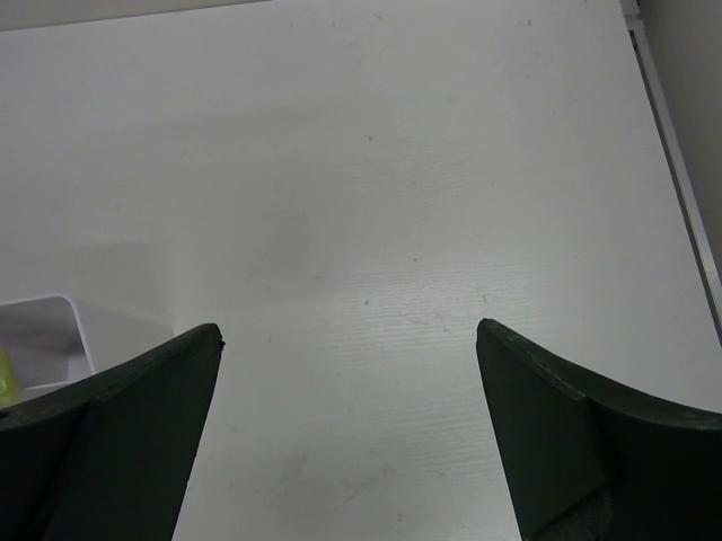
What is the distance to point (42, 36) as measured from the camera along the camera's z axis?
449 mm

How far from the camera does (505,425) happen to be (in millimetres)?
120

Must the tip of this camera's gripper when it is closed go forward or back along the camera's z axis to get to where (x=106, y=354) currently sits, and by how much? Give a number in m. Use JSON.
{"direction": "forward", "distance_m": 0.124}

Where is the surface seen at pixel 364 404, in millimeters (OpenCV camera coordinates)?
(1, 105, 359)

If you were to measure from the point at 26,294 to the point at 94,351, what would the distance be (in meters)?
0.19

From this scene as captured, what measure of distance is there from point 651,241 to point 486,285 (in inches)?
5.92

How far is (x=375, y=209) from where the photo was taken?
1.304ft

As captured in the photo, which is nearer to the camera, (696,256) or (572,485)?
(572,485)

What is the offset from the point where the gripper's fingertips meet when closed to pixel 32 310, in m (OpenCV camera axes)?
(-0.194, 0.003, 0.116)

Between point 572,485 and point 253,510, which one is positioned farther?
point 253,510

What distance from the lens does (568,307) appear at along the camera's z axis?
0.37 metres

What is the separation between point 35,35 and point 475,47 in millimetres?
444

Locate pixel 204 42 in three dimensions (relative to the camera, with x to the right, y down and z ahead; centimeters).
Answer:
(-15.9, -23.2, 44.3)

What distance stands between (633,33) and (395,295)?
36.7cm

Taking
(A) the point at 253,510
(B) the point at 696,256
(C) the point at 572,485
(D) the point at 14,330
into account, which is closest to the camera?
(C) the point at 572,485

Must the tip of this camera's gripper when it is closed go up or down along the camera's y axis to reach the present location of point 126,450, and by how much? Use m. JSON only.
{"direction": "down", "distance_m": 0.017}

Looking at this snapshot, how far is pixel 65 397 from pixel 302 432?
11.34 inches

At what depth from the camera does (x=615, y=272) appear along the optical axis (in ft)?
1.24

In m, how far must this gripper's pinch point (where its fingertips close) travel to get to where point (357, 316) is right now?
0.23

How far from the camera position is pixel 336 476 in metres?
0.35

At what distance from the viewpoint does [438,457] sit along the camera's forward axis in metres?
0.35

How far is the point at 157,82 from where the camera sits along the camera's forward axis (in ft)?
1.42

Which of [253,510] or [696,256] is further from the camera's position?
[696,256]

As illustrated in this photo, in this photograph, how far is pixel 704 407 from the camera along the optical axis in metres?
0.35

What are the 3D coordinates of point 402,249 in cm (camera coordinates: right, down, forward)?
(3.4, -2.1, 38.8)

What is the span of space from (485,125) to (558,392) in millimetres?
372

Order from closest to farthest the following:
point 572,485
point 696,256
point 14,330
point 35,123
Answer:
point 572,485, point 14,330, point 696,256, point 35,123
